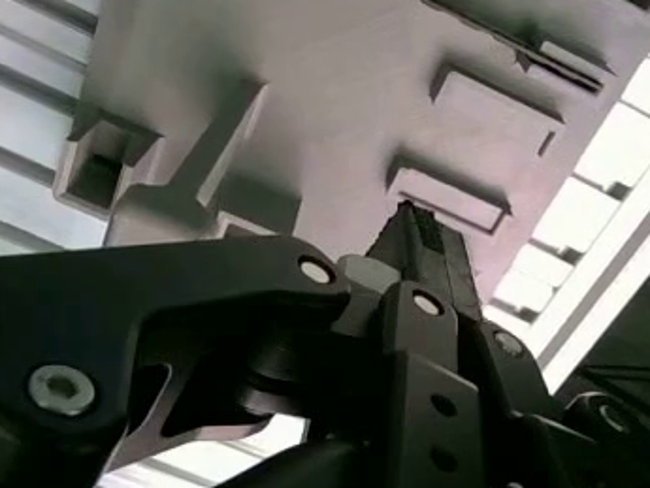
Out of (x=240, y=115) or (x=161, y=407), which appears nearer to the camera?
(x=161, y=407)

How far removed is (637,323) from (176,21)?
1.20 m

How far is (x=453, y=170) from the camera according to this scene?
0.34 metres

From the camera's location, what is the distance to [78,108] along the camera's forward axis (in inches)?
13.78

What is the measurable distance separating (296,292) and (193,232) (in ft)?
0.37

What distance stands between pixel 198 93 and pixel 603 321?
233 mm

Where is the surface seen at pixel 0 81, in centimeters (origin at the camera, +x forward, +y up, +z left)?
(35.4, 7.4, 14.8)

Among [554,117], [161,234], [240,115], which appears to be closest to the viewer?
[161,234]

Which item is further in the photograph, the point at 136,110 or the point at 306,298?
the point at 136,110

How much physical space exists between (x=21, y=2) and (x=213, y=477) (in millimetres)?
285

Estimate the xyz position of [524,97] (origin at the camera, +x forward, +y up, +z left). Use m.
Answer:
(0.324, 0.063, -0.087)

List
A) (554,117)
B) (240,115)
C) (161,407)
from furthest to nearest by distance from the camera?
(554,117) → (240,115) → (161,407)

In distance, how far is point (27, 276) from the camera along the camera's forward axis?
89 mm

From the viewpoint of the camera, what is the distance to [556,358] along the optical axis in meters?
0.40

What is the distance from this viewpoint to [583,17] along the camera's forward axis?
0.31 m

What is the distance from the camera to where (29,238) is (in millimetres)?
392

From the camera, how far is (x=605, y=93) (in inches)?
12.60

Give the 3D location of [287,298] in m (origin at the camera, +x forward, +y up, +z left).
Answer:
(0.110, -0.008, 0.005)

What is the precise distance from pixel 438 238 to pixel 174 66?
209mm

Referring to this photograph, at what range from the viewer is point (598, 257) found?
14.43 inches

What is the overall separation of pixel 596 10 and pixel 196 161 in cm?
17.7

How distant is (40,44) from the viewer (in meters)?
0.34

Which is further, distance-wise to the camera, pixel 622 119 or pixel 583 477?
pixel 622 119
